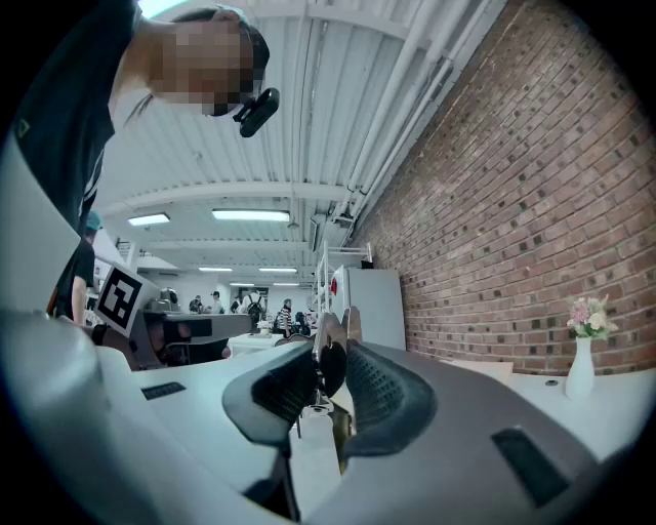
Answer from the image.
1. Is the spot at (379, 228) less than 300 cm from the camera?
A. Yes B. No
A
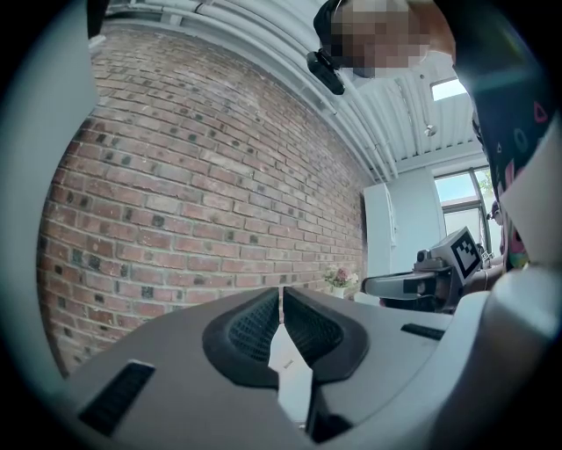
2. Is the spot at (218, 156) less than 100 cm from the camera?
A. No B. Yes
B
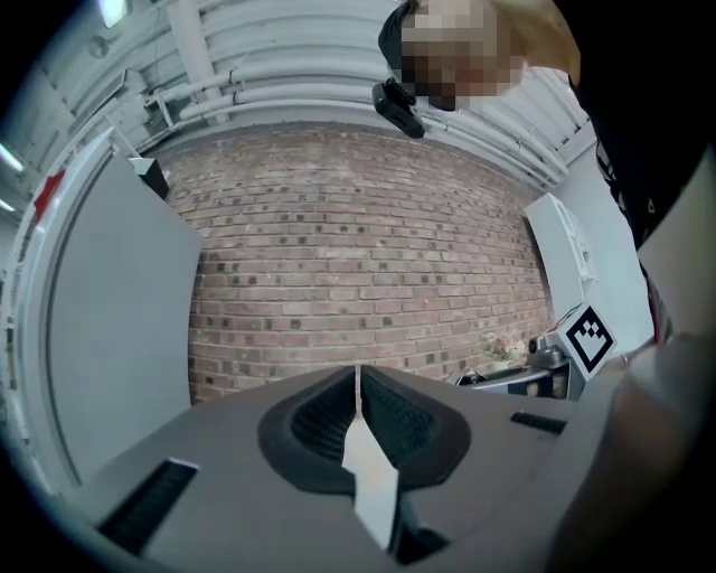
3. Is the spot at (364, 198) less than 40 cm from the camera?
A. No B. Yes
A
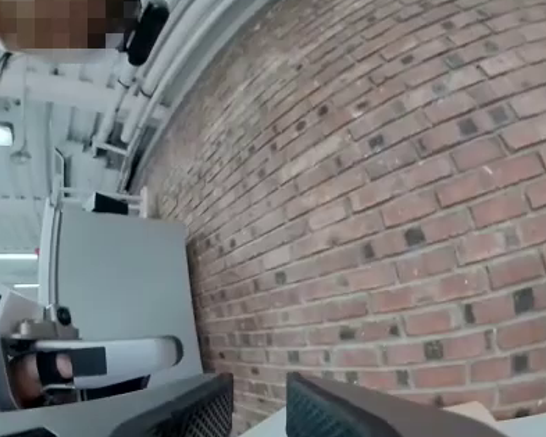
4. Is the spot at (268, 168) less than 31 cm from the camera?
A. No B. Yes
A
